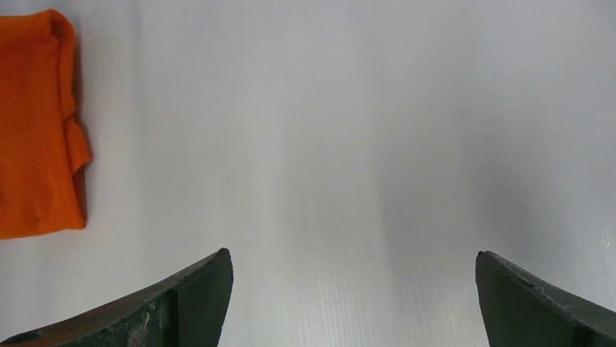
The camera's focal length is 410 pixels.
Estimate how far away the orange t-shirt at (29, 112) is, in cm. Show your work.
Physical size ≈ 20.7 cm
Endpoints: (29, 15), (29, 235)
Size in the image = 235 - 15 = 220 px
Depth = focal length * physical size / size in the image = 410 * 20.7 / 220 = 38.6 cm
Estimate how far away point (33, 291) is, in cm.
40.0
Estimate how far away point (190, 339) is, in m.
0.11
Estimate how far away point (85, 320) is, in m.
0.09
